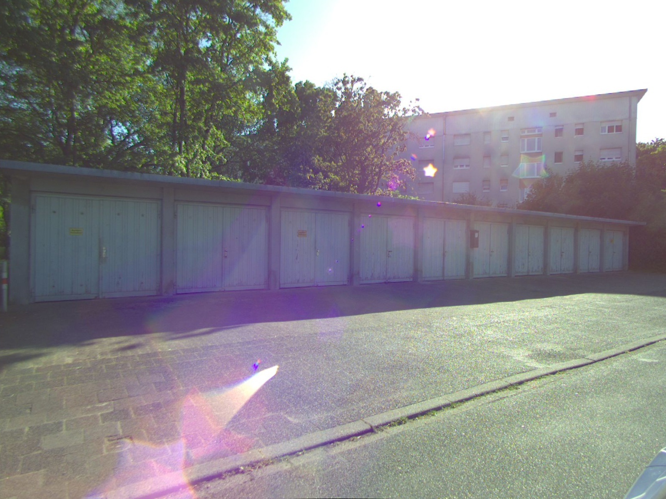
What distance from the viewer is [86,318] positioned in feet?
23.9

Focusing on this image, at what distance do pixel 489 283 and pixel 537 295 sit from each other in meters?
2.56

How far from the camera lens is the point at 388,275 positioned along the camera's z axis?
46.4 feet

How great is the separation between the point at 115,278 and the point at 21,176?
2.72 metres

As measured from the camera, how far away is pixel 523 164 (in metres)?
46.4

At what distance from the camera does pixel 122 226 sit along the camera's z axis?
9753mm

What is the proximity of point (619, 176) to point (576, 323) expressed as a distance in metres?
23.2

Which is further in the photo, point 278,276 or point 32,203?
point 278,276

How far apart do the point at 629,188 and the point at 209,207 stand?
79.8ft

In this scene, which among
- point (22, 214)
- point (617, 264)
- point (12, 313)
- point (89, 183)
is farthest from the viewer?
point (617, 264)

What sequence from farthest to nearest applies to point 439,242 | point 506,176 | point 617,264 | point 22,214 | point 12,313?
1. point 506,176
2. point 617,264
3. point 439,242
4. point 22,214
5. point 12,313

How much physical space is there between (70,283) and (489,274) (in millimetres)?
14564

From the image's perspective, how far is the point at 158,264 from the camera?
10.2 meters

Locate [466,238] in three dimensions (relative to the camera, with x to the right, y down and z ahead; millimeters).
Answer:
(5315, -403, 16243)

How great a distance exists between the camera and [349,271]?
1326cm

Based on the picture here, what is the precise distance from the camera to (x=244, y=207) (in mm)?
11326

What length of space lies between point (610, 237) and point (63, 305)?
83.8 ft

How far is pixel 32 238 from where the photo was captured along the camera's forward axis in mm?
8869

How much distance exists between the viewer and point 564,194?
25.5 meters

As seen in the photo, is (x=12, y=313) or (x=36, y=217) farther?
(x=36, y=217)

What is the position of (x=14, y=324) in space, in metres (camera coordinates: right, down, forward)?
(-5.00, 1.14, 6.62)

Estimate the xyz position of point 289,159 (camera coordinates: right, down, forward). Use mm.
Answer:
(-3241, -6531, 31051)

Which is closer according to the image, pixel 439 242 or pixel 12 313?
pixel 12 313
